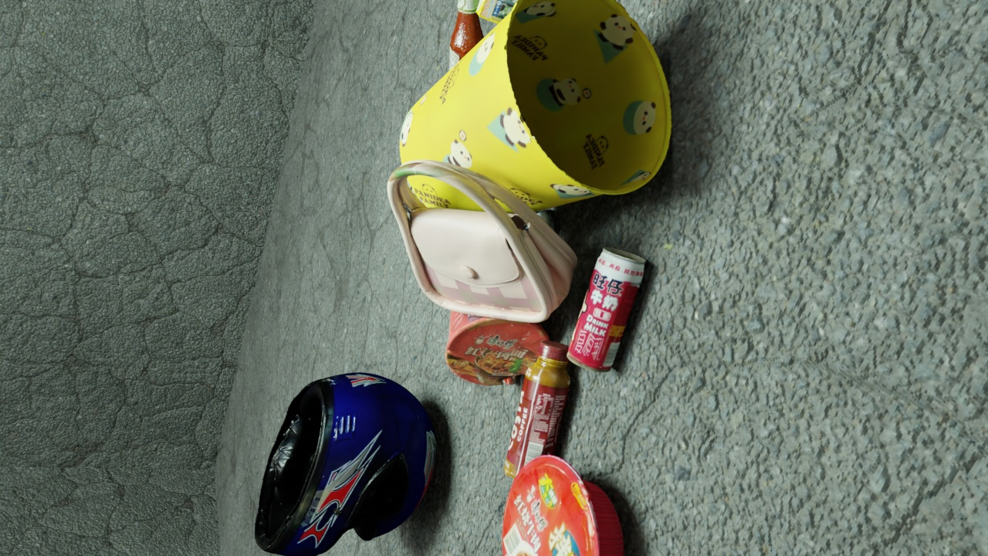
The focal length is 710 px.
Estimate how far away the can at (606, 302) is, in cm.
79.7
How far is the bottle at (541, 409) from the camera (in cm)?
88.3
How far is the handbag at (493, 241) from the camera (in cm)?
80.7
